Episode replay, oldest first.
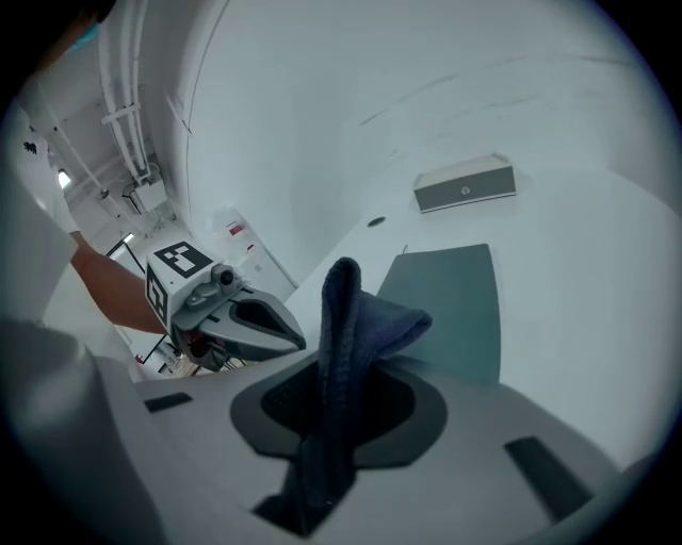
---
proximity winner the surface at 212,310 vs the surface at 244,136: the surface at 212,310
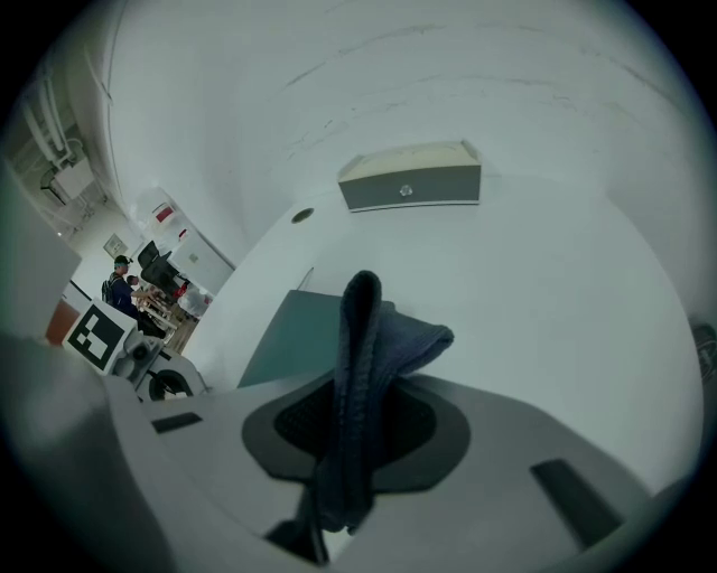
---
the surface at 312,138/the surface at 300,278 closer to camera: the surface at 300,278
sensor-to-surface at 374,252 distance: 22.3 cm
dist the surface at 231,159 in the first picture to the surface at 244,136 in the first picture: 22.6 cm
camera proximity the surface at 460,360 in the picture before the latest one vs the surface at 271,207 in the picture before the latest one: the surface at 460,360 in the picture before the latest one
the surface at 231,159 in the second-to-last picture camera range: 72.0 cm
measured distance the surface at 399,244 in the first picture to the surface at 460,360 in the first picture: 25.0 cm
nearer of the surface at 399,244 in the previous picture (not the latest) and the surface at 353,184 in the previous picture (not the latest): the surface at 399,244 in the previous picture (not the latest)
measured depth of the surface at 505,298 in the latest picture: 12.7 cm
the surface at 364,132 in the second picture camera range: 27.3 cm
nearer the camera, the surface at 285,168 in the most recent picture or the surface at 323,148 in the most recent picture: the surface at 323,148 in the most recent picture
